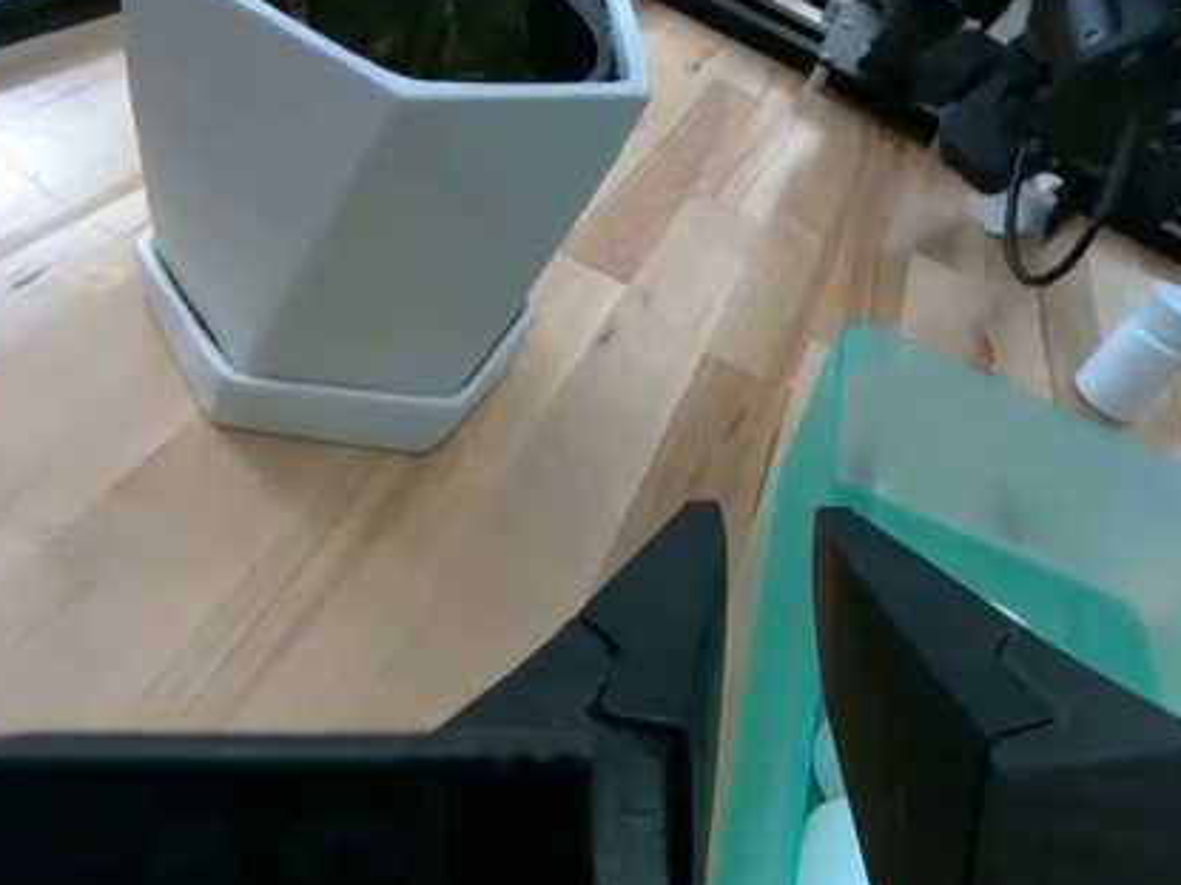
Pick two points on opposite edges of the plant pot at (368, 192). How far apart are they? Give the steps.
True size ≈ 12.7 cm
Edge pixels: (143, 162), (613, 162)
Apparent size = 613 − 143 = 470 px
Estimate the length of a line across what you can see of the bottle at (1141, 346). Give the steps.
True size ≈ 3.6 cm
Edge pixels: (1122, 328), (1173, 377)
Apparent size = √((1173 − 1122)² + (377 − 328)²) = 71 px
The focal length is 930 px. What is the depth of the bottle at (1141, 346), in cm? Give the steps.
Distance = focal length × true size ÷ apparent size = 930 × 3.6 ÷ 71 = 47.2 cm
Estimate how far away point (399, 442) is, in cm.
30.2
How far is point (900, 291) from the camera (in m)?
0.522
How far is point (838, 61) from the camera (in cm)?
71.5
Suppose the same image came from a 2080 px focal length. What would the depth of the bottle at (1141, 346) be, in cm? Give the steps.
Distance = focal length × true size ÷ apparent size = 2080 × 3.6 ÷ 71 = 105.5 cm
